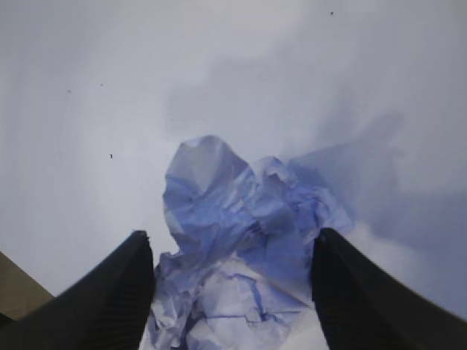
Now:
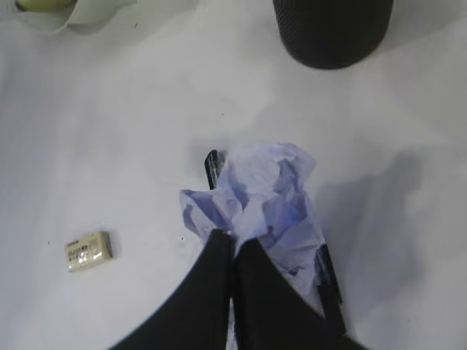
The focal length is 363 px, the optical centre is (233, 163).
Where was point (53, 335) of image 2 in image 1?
[128, 88]
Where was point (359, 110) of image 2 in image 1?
out of view
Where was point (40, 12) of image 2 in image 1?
out of view
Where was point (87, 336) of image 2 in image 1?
[178, 84]
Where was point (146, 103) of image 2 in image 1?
out of view
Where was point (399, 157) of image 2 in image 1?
out of view
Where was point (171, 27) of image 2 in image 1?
out of view
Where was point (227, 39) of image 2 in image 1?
out of view
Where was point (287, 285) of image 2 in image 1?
on the gripper
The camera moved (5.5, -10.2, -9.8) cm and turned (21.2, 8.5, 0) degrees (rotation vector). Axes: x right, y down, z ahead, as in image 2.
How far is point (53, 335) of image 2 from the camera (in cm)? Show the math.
Match in image 1: (128, 88)
Lens distortion: small
With the camera's turn undone = (128, 88) rotated by (-21.2, -8.5, 0) degrees = (67, 224)
Shift in y = 224 - 335 = -111 px
Pixels from centre = 224 - 163 = 61 px
Depth = (focal length × move down - pixels from centre × move ahead) / shift = (363 × (-10.2) - 61 × (-9.8)) / (-111) = (-3702.6 - (-597.8)) / (-111) = -3104.8 / (-111) = 28.0 cm
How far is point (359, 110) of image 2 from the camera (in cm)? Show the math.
Match in image 1: out of view, so can't triangulate
Depth by eye ≈ 26.0 cm
